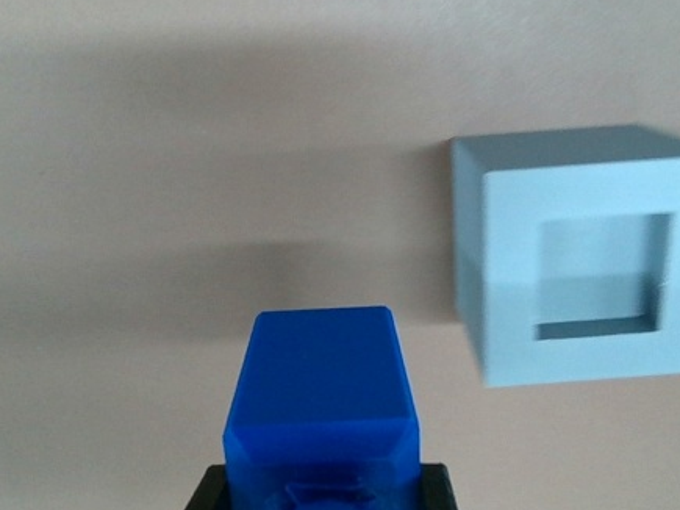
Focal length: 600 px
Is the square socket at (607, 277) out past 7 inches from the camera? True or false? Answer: True
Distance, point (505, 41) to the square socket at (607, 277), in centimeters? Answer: About 11.8 centimeters
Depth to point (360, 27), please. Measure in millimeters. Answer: About 275 millimeters
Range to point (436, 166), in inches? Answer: About 11.6 inches
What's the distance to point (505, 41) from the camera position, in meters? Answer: About 0.275 meters
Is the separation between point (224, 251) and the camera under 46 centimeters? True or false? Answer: True
